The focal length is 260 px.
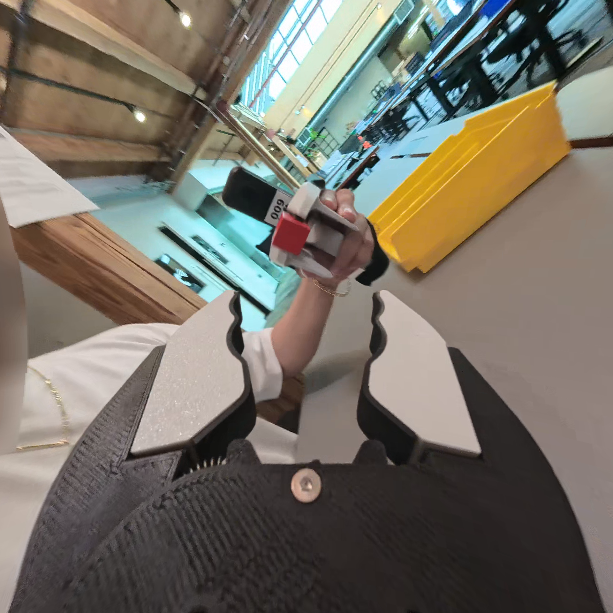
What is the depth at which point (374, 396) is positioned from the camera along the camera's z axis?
7.2cm

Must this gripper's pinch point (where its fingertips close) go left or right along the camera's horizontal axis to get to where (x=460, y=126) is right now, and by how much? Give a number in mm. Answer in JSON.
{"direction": "right", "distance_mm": 522}

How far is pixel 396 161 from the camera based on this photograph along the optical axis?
130.7 centimetres

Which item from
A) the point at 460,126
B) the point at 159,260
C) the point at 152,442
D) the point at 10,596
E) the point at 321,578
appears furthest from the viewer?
the point at 159,260

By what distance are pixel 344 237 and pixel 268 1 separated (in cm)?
558.5

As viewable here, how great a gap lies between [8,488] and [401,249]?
54.0cm

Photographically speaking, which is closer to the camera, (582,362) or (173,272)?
(582,362)

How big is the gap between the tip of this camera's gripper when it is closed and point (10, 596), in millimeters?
323

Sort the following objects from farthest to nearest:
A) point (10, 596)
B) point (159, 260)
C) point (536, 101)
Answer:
point (159, 260), point (536, 101), point (10, 596)

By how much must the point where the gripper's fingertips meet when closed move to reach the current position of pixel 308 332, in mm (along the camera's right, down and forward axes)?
(3, 50, 272)

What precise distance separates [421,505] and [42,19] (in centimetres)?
346.2

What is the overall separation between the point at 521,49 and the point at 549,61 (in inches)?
15.76

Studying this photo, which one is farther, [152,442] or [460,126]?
[460,126]

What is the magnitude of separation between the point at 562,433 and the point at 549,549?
21.4cm

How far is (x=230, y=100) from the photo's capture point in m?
4.451

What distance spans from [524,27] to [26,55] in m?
4.400

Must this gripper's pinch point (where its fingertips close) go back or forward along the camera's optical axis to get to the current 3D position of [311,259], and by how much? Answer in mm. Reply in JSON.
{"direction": "forward", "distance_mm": 100}

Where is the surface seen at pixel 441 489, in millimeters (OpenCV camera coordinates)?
(26, 35, 49)

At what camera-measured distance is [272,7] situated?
3862mm

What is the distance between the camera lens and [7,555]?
0.206 metres

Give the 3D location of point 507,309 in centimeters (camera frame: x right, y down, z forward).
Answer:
(22.8, 0.3, 29.2)

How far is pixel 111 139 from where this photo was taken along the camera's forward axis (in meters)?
3.767

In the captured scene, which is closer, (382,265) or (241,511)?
(241,511)

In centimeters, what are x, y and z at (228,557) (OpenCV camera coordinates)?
(-1.3, 4.0, 4.1)

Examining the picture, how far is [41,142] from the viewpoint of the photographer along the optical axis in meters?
2.780

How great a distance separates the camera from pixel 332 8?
4892mm

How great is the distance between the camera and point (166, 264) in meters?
3.901
